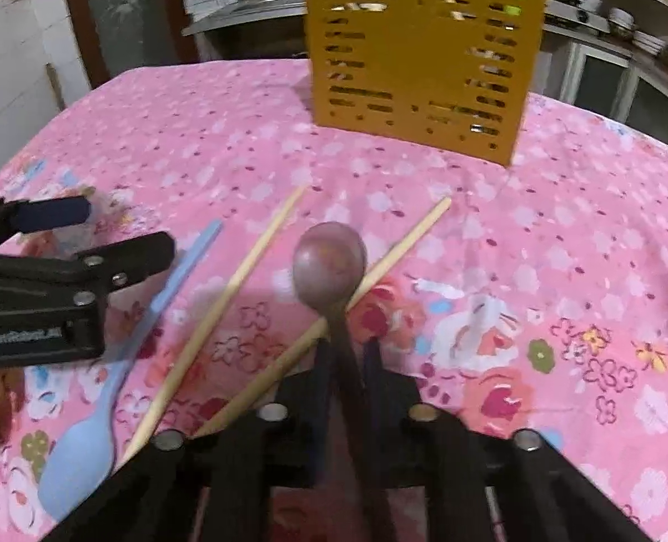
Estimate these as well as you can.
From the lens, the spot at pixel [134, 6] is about 101.0 cm away.
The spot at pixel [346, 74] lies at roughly 21.0 cm from the camera.
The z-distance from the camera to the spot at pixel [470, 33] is 15.3 cm.
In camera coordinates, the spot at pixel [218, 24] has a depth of 71.8 cm.
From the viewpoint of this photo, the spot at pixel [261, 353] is 13.4 cm away.
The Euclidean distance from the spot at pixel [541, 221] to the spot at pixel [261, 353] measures 16.5 cm.
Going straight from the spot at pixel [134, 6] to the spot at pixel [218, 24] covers 86.7 cm.
